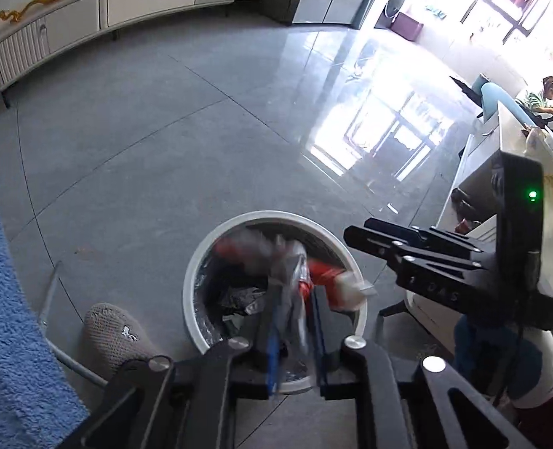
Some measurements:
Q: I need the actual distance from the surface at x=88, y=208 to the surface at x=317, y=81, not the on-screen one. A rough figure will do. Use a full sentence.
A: Going straight from the surface at x=88, y=208 to the surface at x=317, y=81 covers 1.06 metres.
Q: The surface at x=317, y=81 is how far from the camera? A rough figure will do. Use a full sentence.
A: The image puts the surface at x=317, y=81 at a depth of 1.06 metres.
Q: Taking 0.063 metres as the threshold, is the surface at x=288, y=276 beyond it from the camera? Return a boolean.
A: True
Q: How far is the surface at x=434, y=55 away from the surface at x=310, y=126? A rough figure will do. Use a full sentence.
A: The actual distance between the surface at x=434, y=55 and the surface at x=310, y=126 is close to 3.03 metres.
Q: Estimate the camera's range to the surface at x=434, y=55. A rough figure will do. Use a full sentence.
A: Relative to the camera, the surface at x=434, y=55 sits at a depth of 2.35 metres.
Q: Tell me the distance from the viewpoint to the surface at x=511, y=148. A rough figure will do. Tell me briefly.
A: The depth of the surface at x=511, y=148 is 0.47 metres.
